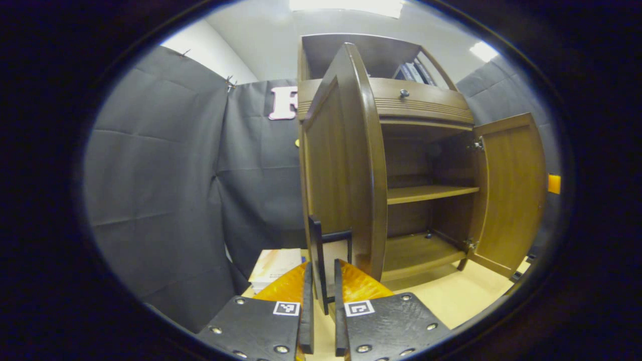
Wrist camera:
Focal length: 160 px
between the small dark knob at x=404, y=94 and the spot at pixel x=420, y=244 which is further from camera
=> The spot at pixel x=420, y=244.
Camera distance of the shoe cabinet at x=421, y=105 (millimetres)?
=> 353 mm.
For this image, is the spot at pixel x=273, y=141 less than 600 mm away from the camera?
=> No.
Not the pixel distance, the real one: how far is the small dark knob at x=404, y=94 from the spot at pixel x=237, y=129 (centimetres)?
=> 103.4 cm.
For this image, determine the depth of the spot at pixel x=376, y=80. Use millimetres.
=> 371 mm.
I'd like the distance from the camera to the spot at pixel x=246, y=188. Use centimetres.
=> 93.7 cm.
